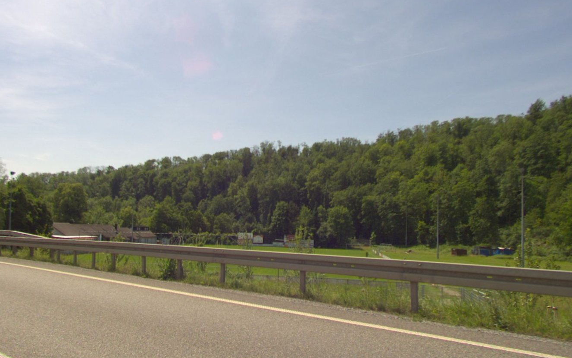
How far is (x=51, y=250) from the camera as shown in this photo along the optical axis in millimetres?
12677

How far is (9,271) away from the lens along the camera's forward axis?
1069cm

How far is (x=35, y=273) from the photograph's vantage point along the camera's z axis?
1032 centimetres

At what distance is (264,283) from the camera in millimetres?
52679

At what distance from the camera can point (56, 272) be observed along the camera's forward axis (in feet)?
33.9

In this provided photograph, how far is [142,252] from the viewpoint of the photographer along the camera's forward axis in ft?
33.8

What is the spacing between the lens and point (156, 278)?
53.4 meters

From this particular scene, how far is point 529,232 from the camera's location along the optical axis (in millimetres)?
13261

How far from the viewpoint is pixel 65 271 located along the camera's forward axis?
10772mm
